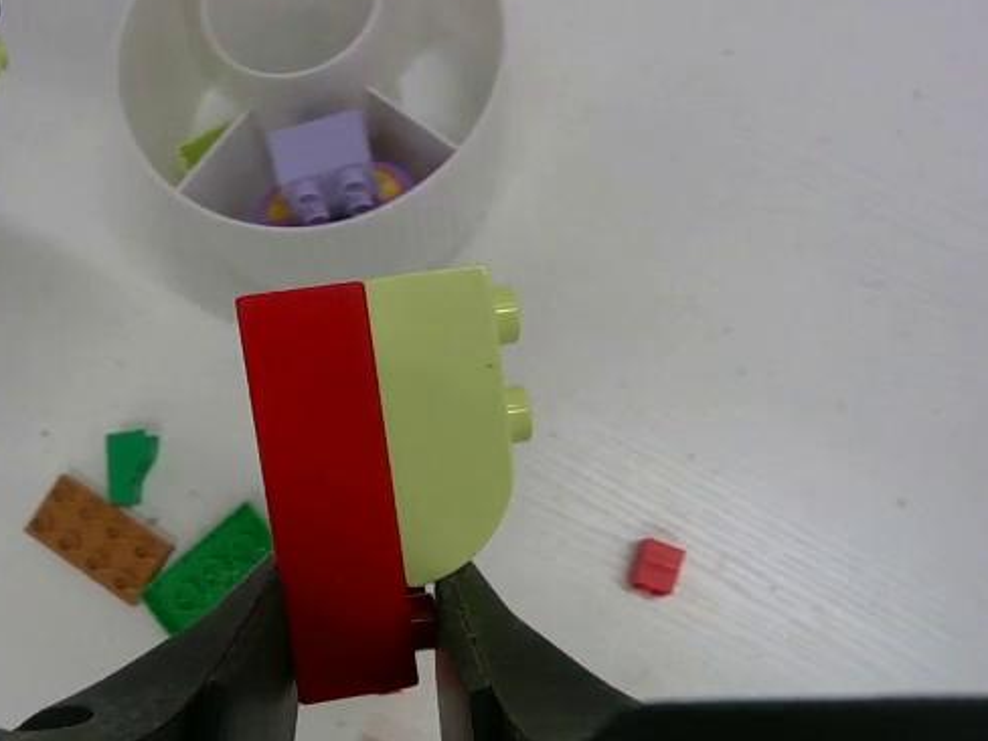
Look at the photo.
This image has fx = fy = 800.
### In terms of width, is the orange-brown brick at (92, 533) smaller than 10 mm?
Nope

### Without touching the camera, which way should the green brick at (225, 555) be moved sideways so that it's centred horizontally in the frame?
Right

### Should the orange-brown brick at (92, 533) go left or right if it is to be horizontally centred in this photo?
Right

